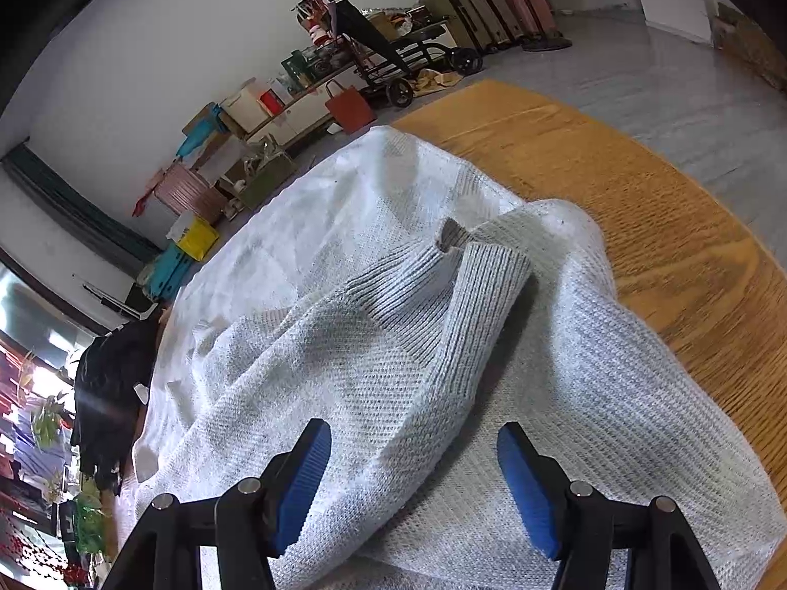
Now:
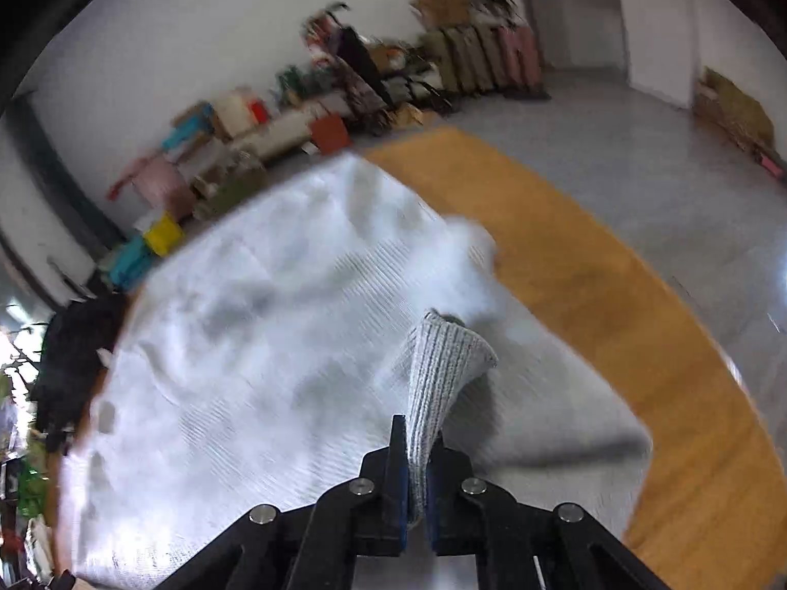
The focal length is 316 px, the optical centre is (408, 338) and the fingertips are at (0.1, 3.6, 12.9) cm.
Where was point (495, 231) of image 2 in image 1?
[588, 206]
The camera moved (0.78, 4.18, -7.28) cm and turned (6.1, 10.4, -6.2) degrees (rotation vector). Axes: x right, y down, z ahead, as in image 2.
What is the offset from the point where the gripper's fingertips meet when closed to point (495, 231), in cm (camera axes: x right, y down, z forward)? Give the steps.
In image 1: (588, 206)
Lens distortion: too large to triangulate
Depth by eye ≈ 27.3 cm
Right of the camera ≈ 8.1 cm
Down from the camera ≈ -10.0 cm
From the fingertips = (right, down, depth) - fingertips = (8.1, -10.0, 27.3) - (0.1, 3.6, 12.9) = (8.0, -13.6, 14.4) cm
Is that point where the fingertips would close? no
